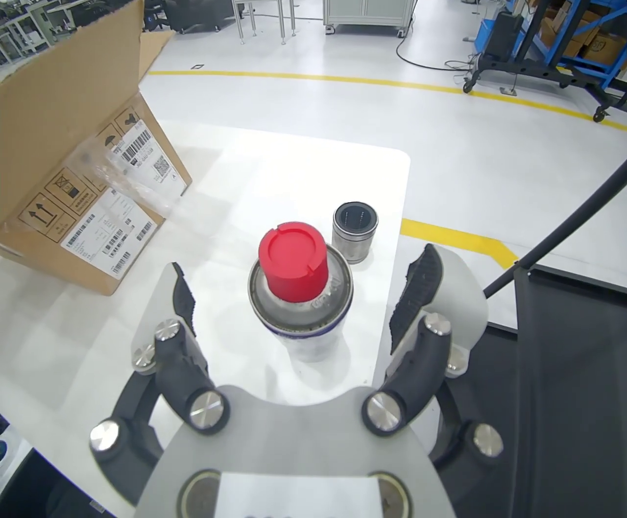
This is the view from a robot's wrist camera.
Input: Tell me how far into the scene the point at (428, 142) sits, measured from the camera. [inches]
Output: Depth: 58.8 inches.
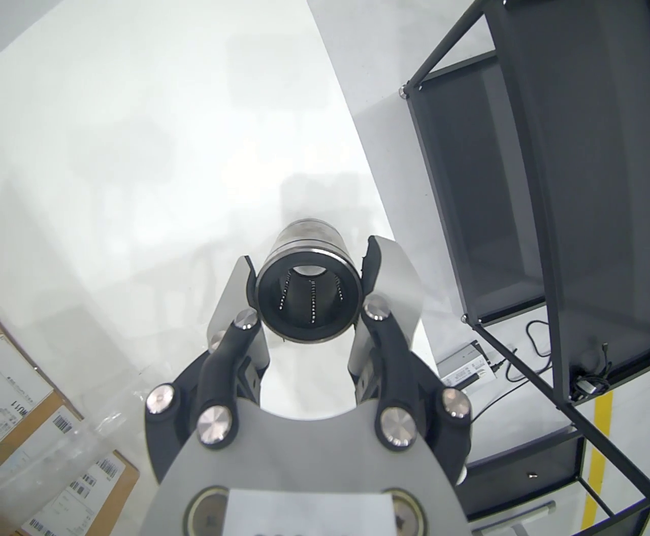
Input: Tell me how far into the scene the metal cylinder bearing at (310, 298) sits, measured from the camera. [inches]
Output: Depth: 5.2 inches.
